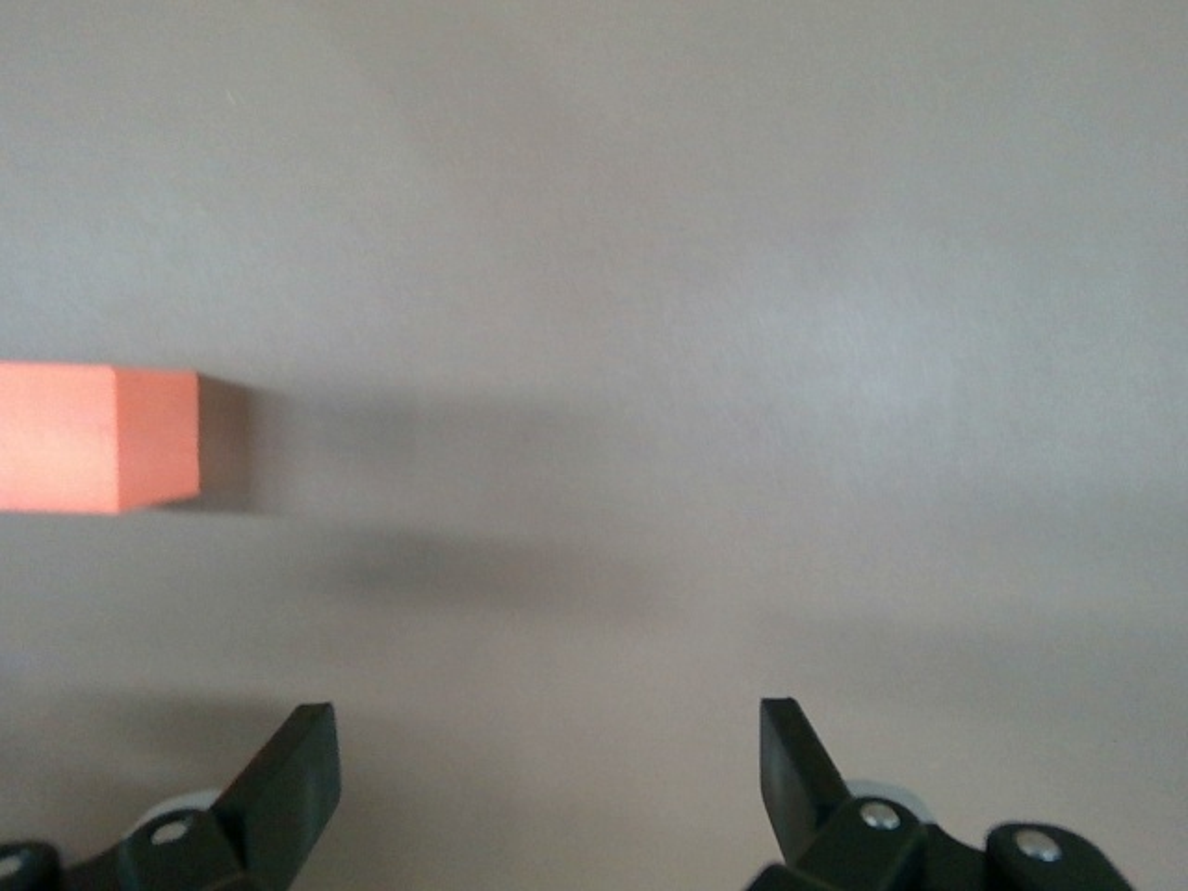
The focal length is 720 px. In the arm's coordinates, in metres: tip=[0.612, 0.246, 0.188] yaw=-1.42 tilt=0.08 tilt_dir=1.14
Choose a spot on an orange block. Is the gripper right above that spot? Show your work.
Orange block: at (95, 435)
Where the gripper would land: (599, 541)
Offset right in the image: about -0.209 m
Offset up in the image: about 0.058 m
Image right, in the arm's axes = (cos(yaw), sin(yaw)) = (cos(-1.42), sin(-1.42)) = (0.150, -0.989)
Image up, in the arm's axes = (-sin(yaw), cos(yaw)) = (0.989, 0.150)
Move = offset right * image right + offset up * image up = -0.209 * (0.150, -0.989) + 0.058 * (0.989, 0.150) = (0.026, 0.215) m
Target = tip + move = (0.612, 0.246) + (0.026, 0.215) = (0.638, 0.461) m
Distance to move = sqrt(0.026^2 + 0.215^2) = 0.217 m
Lined up (within 0.02 m)? 0.217 >= 0.02, so no
